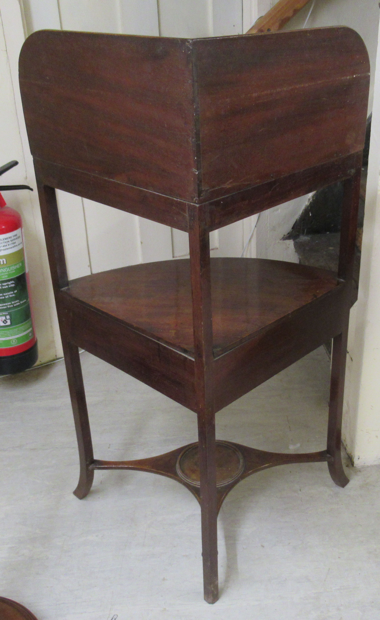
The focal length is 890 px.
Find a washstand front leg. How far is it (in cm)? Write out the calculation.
Position in the image: (79, 418)
Endpoints: (70, 343), (87, 494)
Size in pixels = sqrt((87 - 70)**2 + (494 - 343)**2) = 152 px
Physical size ~ 33.5 cm
Depth = focal length * physical size / size in pixels = 890 * 33.5 / 152 = 196.2 cm
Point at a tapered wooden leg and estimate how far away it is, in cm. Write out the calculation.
Position in the image: (209, 505)
Endpoints: (205, 416), (211, 602)
Size in pixels = sqrt((211 - 205)**2 + (602 - 416)**2) = 186 px
Physical size ~ 35.3 cm
Depth = focal length * physical size / size in pixels = 890 * 35.3 / 186 = 168.9 cm
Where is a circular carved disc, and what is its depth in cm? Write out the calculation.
Position in the image: (223, 464)
Endpoints: (176, 467), (243, 461)
Size in pixels = sqrt((243 - 176)**2 + (467 - 461)**2) = 67 px
Physical size ~ 14.8 cm
Depth = focal length * physical size / size in pixels = 890 * 14.8 / 67 = 196.6 cm
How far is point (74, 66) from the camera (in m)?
1.519
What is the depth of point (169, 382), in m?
1.649
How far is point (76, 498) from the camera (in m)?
2.063
